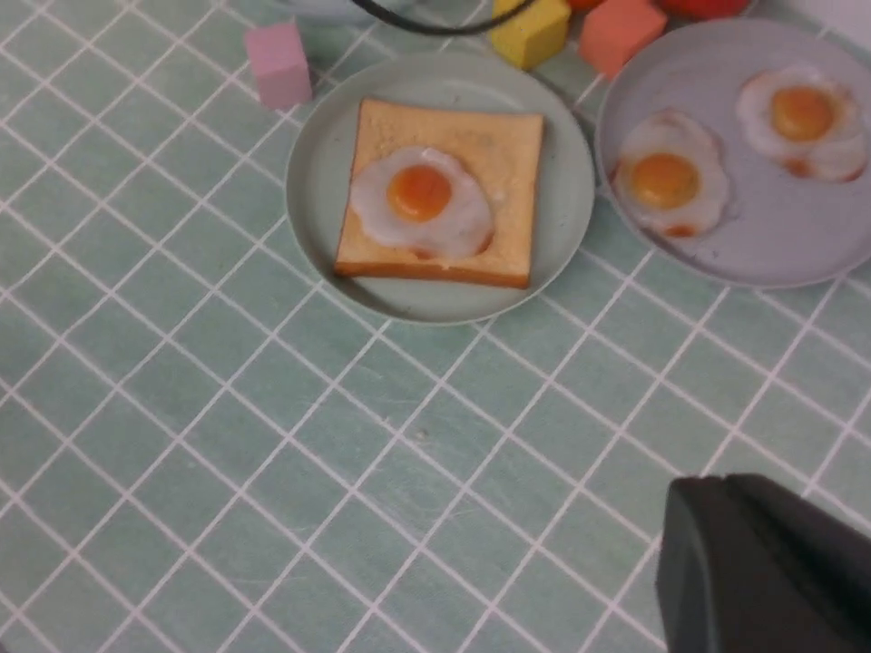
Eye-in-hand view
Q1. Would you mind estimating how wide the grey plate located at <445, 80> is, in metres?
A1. Approx. 0.188 meters.

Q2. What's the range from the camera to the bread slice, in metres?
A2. Approx. 0.510 meters.

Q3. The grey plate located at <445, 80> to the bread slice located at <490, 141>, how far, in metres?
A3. Approx. 0.064 meters.

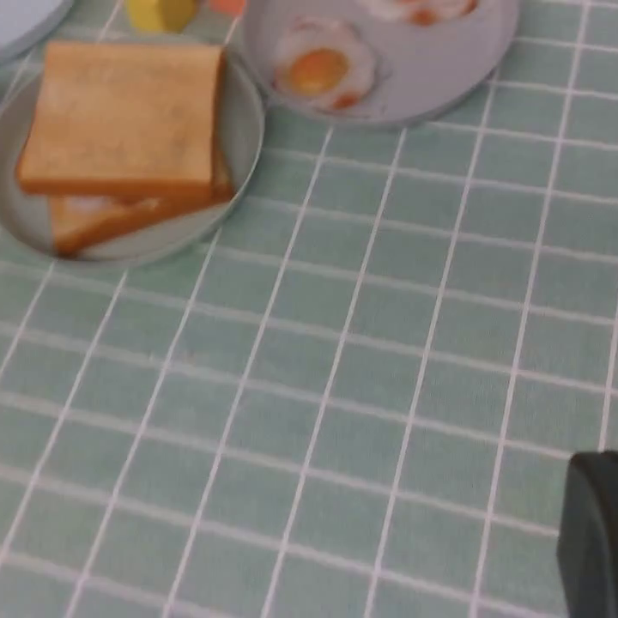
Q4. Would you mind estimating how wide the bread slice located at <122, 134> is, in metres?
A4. Approx. 0.113 meters.

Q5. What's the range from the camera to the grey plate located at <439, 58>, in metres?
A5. Approx. 0.523 meters.

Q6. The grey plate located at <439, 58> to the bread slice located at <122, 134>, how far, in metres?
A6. Approx. 0.215 meters.

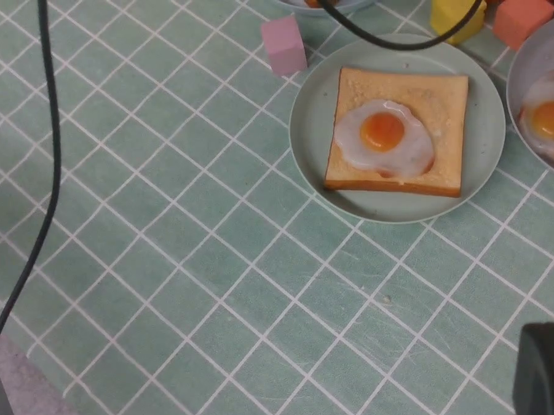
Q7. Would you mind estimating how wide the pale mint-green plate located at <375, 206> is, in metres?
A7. Approx. 0.188 meters.

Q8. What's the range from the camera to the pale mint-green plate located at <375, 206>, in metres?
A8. Approx. 0.482 meters.

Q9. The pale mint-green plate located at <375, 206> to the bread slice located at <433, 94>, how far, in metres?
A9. Approx. 0.114 meters.

